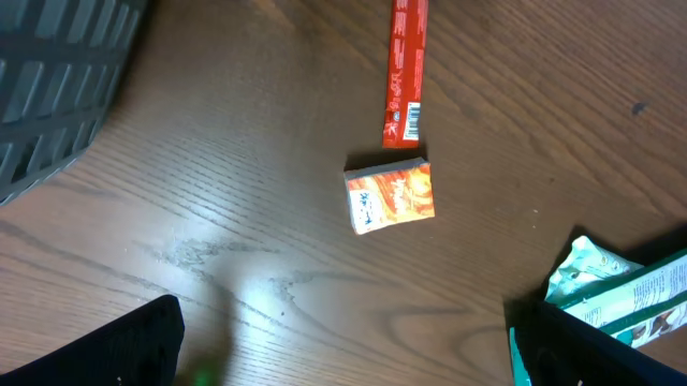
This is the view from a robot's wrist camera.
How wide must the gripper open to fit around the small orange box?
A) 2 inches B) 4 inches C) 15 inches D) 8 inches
A) 2 inches
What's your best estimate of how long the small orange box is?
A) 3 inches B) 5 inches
A) 3 inches
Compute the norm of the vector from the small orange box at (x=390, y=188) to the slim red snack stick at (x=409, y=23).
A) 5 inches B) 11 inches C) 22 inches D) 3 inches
A) 5 inches
